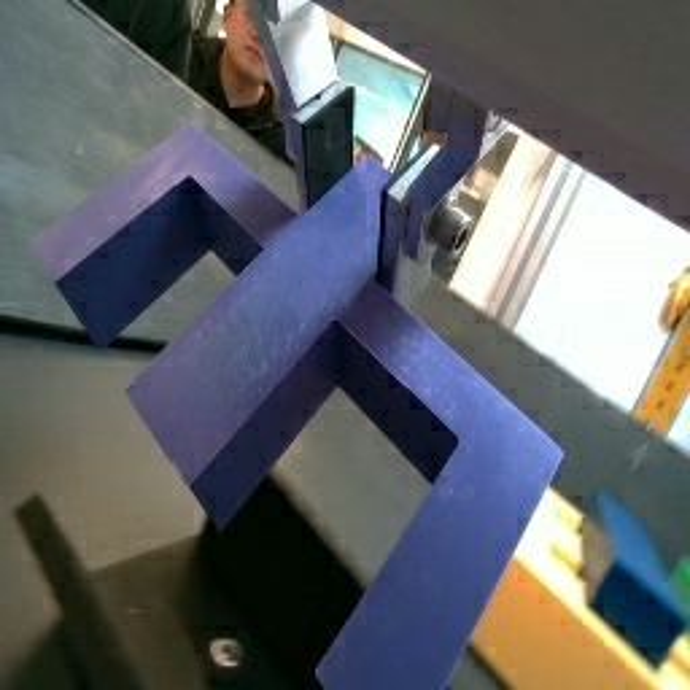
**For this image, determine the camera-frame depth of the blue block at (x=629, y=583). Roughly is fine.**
About 23 centimeters

